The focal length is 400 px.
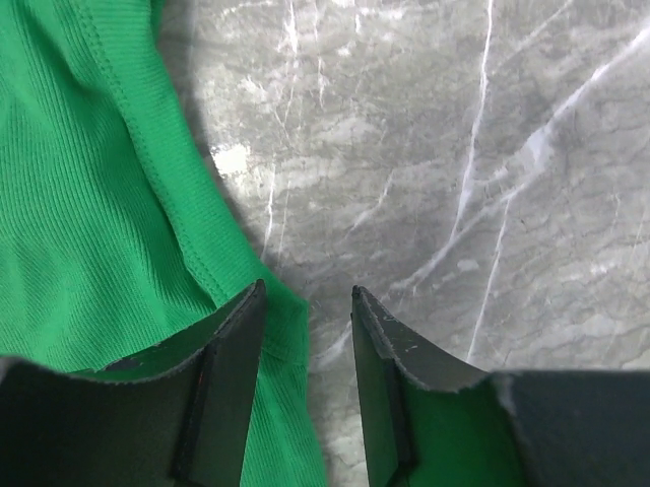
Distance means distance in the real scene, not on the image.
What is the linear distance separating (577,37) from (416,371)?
155 millimetres

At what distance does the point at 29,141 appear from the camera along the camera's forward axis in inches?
4.87

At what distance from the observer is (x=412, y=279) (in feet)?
0.558

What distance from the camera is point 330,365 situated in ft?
0.580

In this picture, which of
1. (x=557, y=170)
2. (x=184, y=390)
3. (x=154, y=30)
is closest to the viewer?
(x=184, y=390)

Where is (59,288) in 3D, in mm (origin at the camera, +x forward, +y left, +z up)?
(142, 95, -15)

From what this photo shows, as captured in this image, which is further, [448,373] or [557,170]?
[557,170]

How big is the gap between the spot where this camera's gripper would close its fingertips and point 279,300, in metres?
0.013

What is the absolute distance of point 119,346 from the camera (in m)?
0.152

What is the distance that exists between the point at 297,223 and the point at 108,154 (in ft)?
0.237

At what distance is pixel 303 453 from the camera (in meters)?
0.164

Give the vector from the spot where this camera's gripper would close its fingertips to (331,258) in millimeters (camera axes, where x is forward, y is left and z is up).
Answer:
(18, -9, 13)

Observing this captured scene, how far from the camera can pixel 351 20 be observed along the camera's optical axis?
14.9cm

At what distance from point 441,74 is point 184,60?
9.9 centimetres

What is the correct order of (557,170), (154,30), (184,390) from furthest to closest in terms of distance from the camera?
(557,170), (154,30), (184,390)

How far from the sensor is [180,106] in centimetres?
13.9

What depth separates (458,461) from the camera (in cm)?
4.4

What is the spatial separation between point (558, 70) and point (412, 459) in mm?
159

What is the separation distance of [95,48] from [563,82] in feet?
0.558

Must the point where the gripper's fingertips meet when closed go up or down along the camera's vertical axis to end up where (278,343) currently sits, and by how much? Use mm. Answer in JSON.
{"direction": "down", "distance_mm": 21}

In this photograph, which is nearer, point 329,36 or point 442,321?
point 329,36

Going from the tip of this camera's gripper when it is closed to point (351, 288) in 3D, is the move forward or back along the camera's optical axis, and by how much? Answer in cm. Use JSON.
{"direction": "forward", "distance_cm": 2.1}

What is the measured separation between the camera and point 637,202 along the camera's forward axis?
166 mm

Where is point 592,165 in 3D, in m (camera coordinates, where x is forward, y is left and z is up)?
(0.163, -0.111, 0.033)

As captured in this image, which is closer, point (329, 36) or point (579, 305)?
point (329, 36)

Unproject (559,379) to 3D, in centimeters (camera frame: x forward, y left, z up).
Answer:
(3.3, -2.0, -1.1)

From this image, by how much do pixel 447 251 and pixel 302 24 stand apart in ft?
0.350
